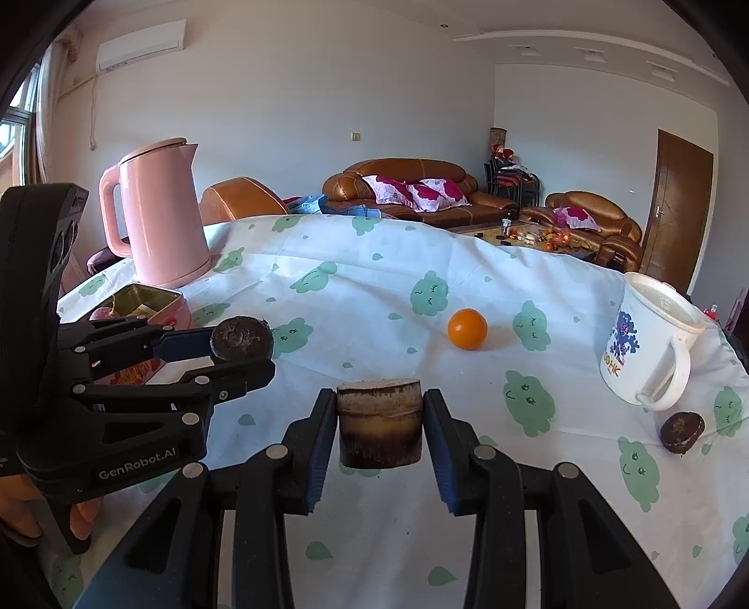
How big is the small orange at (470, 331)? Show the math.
True size ≈ 3.6 cm
Edge pixels: (451, 317), (483, 341)
Apparent size = √((483 − 451)² + (341 − 317)²) = 40 px
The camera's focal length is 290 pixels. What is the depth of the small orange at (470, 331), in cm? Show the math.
Distance from the camera = focal length × true size / apparent size = 290 × 3.6 / 40 = 26.1 cm
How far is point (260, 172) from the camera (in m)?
2.141
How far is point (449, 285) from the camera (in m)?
0.329
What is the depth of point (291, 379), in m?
0.217
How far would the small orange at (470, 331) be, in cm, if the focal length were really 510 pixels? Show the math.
Distance from the camera = focal length × true size / apparent size = 510 × 3.6 / 40 = 45.9 cm
